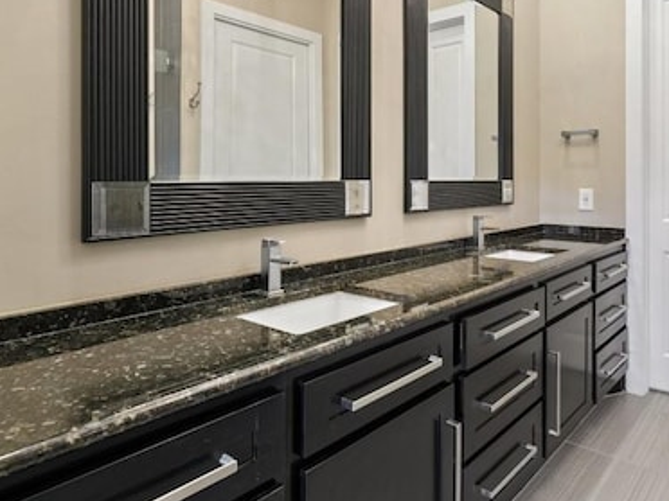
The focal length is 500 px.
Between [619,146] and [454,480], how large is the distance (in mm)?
2167

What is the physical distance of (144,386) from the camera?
924mm

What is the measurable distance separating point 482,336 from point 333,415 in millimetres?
618

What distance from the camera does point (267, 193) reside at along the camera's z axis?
1.64 metres

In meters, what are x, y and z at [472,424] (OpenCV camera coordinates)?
(0.42, 0.53, 1.53)

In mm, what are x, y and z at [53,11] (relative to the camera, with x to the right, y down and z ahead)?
(-615, -542, 1215)

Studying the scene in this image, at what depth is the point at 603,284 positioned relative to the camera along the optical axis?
7.79 feet

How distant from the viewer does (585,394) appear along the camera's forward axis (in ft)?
7.27

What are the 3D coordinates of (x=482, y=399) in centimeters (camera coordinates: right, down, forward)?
(47, 47, 157)

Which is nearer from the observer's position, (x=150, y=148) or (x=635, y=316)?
(x=150, y=148)

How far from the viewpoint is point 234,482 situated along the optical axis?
0.99 metres

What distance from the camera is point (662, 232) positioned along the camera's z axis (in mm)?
2608

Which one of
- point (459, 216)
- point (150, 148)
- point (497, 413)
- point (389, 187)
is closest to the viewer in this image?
point (150, 148)

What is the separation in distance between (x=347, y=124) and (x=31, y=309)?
1.08 meters

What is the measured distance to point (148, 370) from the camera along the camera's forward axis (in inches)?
39.6

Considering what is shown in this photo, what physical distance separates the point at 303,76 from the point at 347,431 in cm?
115

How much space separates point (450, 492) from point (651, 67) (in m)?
2.54

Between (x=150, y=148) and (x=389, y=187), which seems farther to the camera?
(x=389, y=187)

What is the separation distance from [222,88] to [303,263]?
0.62 metres

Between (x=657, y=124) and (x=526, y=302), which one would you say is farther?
(x=657, y=124)

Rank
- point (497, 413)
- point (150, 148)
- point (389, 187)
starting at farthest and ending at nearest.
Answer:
1. point (389, 187)
2. point (497, 413)
3. point (150, 148)

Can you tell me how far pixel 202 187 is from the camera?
1.49 m

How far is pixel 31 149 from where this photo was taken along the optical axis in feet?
4.01
